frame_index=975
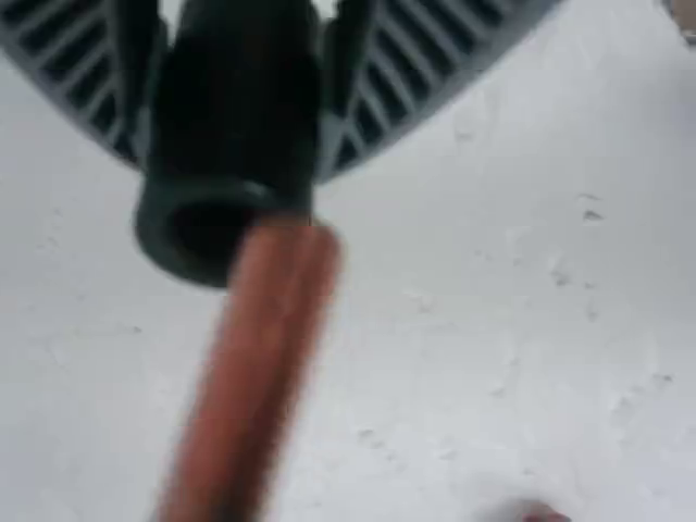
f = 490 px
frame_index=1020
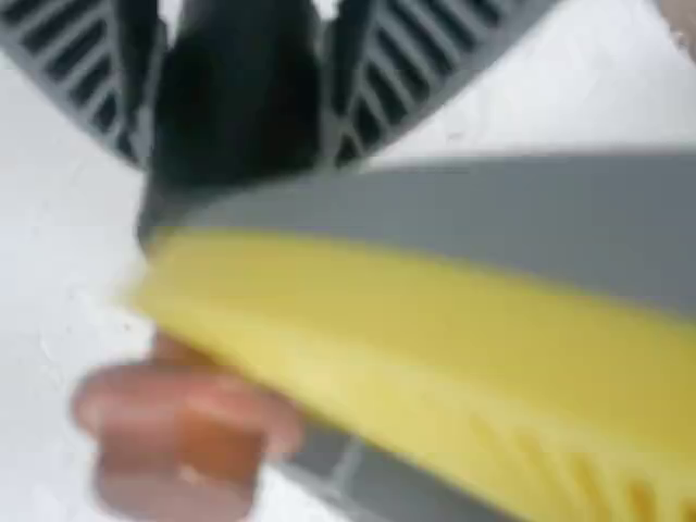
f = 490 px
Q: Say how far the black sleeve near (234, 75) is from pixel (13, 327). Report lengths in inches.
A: 8.5
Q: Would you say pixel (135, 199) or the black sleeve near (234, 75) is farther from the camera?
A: pixel (135, 199)
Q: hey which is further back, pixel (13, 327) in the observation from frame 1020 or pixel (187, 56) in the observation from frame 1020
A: pixel (13, 327) in the observation from frame 1020
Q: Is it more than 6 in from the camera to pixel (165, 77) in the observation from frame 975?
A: no
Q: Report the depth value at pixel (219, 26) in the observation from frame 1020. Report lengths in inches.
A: 3.3
